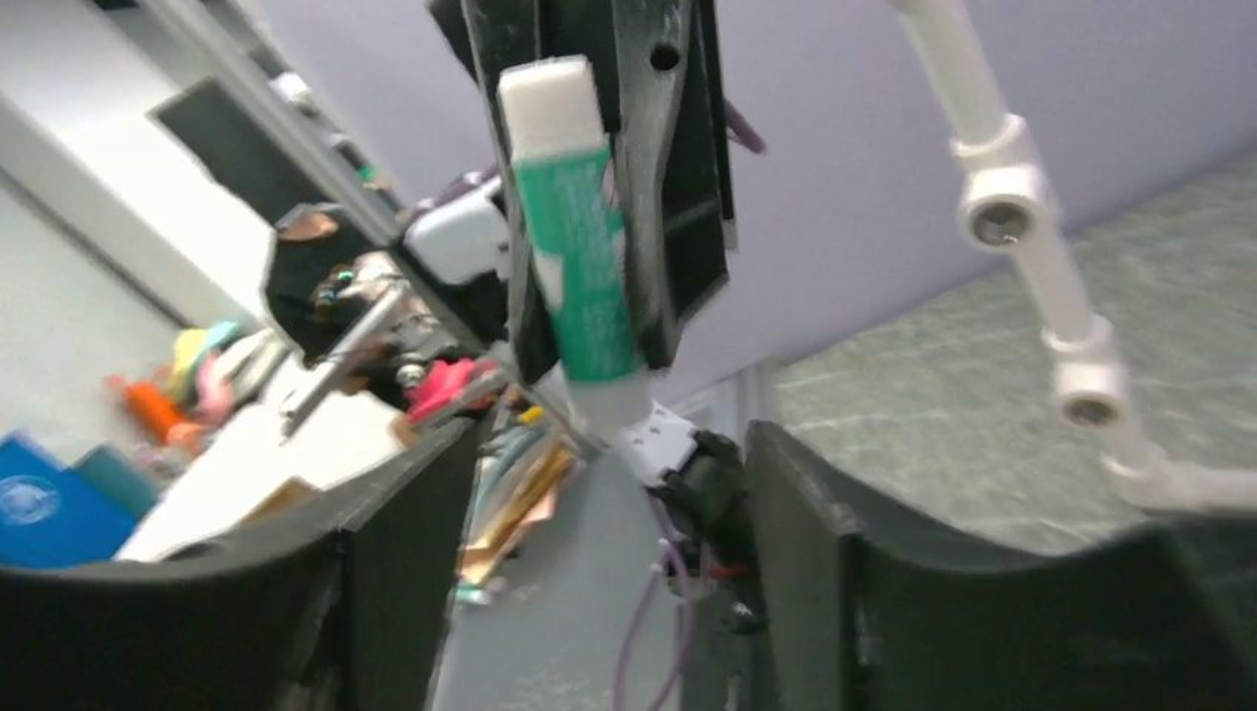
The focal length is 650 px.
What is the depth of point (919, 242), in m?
0.766
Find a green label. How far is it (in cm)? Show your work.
Position in the image: (569, 200)
Edges: (561, 159), (606, 382)
Size in pixels = √((606 − 561)² + (382 − 159)²) = 227 px
Real size ≈ 4.3 cm
Distance = focal length × real size ÷ size in pixels = 650 × 4.3 ÷ 227 = 12.3 cm
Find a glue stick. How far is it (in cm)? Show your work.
Position in the image: (552, 117)
Edges: (539, 62), (621, 426)
Size in pixels = √((621 − 539)² + (426 − 62)²) = 373 px
Real size ≈ 7.3 cm
Distance = focal length × real size ÷ size in pixels = 650 × 7.3 ÷ 373 = 12.7 cm
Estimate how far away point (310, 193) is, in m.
0.932
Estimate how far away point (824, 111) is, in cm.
69.3
